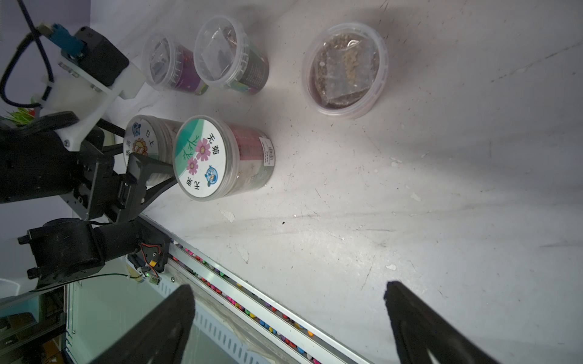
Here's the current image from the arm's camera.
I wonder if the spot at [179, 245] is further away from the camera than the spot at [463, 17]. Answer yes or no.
yes

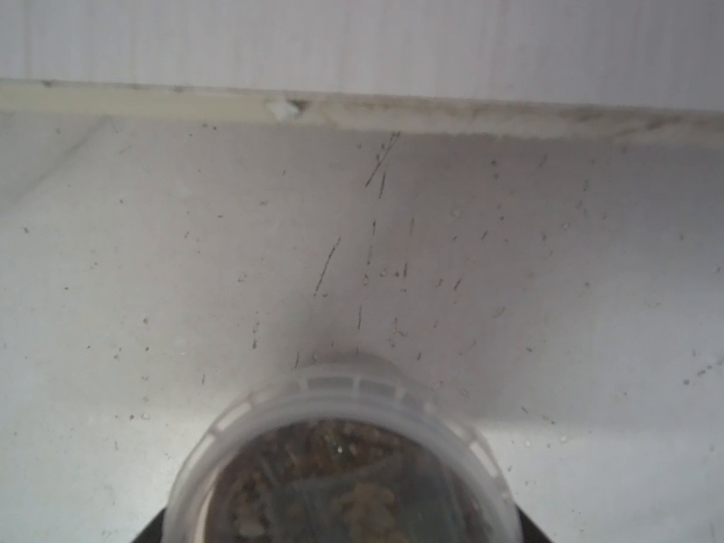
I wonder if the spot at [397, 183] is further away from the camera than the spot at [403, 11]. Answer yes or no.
yes

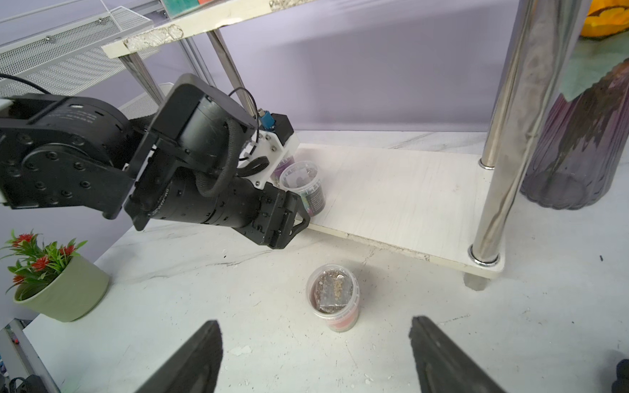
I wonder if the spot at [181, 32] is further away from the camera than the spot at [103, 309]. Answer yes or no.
no

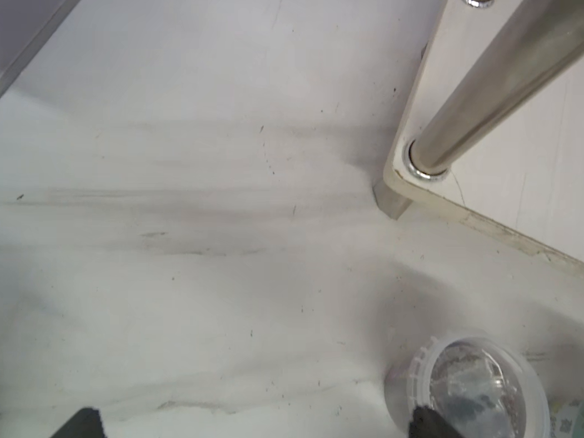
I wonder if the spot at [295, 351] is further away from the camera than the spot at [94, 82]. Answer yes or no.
no

